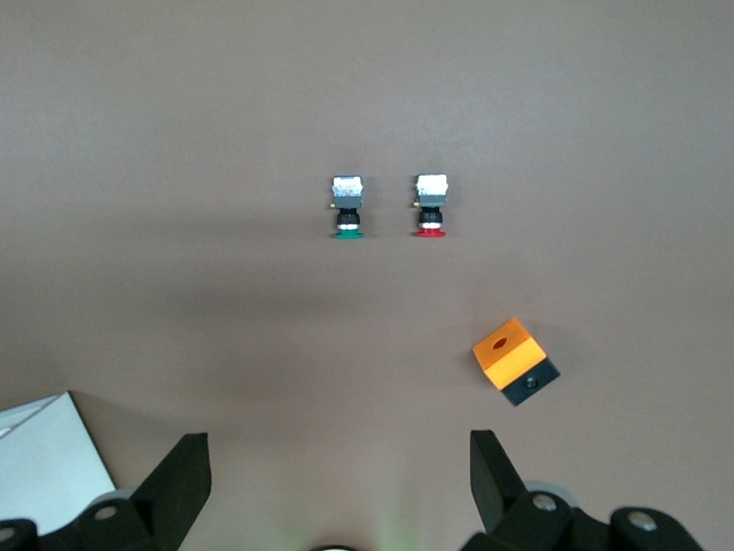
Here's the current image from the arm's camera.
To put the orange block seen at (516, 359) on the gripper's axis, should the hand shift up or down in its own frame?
Move down.

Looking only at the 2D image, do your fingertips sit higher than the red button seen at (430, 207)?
No.

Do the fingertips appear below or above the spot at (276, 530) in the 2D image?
In the 2D image, the fingertips are above the spot at (276, 530).

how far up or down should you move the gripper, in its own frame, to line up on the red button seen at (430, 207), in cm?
It's 10.1 cm up.

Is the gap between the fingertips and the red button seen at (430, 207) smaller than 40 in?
yes

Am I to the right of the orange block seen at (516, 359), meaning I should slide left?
no

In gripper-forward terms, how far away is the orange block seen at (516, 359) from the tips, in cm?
36.8 cm or so.

